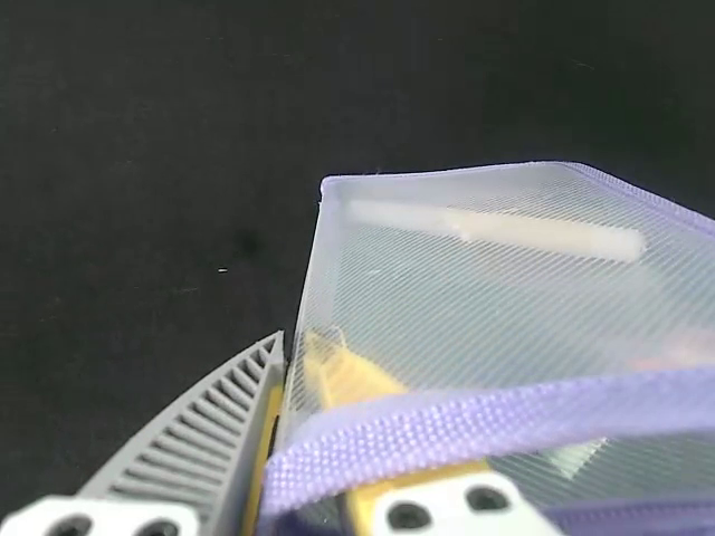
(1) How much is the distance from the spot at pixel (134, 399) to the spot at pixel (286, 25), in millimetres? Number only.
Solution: 245
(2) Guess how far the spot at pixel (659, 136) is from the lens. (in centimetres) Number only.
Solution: 30.3
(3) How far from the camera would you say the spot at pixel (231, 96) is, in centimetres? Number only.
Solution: 31.7
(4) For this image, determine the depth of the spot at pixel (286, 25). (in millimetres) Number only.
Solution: 322
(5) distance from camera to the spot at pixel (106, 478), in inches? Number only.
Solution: 3.2
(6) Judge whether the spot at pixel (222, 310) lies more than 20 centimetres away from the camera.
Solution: yes
